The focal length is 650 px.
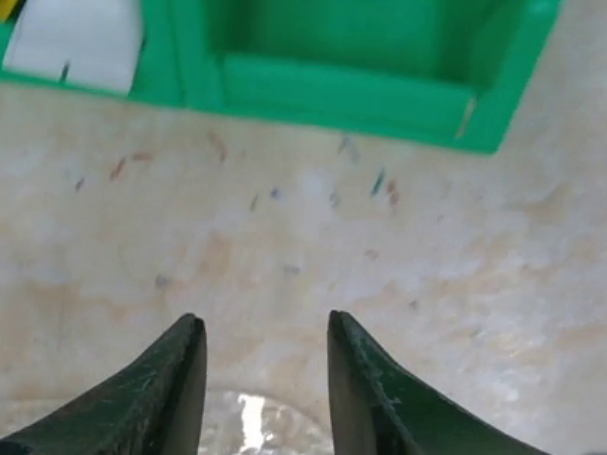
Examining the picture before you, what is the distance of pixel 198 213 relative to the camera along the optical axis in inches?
11.17

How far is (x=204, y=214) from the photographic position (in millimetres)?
284

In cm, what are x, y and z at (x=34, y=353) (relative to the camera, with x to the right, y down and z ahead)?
(-12.5, 5.8, 29.3)

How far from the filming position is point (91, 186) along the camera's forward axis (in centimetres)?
28.7

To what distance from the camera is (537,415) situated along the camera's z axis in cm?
27.5

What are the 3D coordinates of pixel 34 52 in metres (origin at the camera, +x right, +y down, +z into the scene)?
(-0.099, -0.064, 0.233)

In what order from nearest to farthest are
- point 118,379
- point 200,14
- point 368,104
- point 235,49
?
point 118,379 → point 200,14 → point 368,104 → point 235,49

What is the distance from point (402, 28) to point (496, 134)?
66mm

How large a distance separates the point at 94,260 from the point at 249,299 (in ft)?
0.239

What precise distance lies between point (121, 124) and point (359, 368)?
21.2 cm

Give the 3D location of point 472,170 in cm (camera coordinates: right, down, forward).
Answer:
(7.1, -2.4, 27.3)

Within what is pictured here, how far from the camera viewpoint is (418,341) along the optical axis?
27.8 centimetres

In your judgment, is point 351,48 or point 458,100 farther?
point 351,48

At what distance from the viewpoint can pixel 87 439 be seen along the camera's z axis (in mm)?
76

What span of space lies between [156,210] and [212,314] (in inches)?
2.06

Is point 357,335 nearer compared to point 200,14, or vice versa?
point 357,335

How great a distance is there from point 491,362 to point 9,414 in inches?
8.69

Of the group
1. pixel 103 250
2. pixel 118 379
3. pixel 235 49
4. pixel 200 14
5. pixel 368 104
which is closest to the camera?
pixel 118 379

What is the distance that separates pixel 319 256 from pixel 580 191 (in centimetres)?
11.2

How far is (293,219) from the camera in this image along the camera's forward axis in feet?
0.920

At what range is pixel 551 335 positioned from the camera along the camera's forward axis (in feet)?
0.897

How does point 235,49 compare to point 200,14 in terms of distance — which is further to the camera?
point 235,49

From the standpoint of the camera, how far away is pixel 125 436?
77 mm
